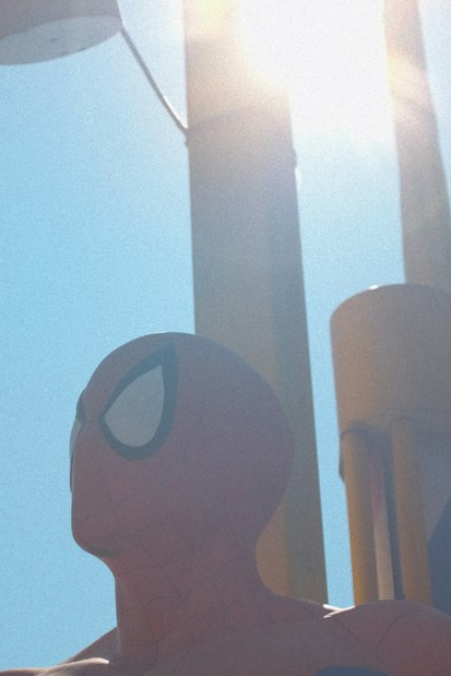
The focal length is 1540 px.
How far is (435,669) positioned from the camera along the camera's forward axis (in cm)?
265

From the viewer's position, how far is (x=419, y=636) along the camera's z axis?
2.70 metres

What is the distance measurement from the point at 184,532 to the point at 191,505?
0.06m

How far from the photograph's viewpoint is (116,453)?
9.50 feet

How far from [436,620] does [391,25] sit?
249 centimetres

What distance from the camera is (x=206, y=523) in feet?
9.51

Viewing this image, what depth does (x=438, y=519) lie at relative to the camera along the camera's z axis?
3.56 m

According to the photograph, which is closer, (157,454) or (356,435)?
(157,454)

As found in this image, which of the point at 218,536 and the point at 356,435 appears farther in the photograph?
the point at 356,435

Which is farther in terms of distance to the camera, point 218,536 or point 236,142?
point 236,142

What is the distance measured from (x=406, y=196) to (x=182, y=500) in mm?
1793

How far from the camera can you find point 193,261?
13.3 ft

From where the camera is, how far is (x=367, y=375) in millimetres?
3704

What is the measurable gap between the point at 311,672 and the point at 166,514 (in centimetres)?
43

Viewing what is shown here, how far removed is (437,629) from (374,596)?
2.64 ft

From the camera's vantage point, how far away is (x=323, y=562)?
150 inches

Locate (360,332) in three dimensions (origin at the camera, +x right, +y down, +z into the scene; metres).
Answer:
(0.33, -0.01, 3.77)

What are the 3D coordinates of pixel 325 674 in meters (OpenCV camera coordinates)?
(0.17, 0.58, 2.64)

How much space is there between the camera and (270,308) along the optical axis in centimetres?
392

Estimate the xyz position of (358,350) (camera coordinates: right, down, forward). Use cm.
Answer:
(32, 3, 375)

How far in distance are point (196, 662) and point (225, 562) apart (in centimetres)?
25
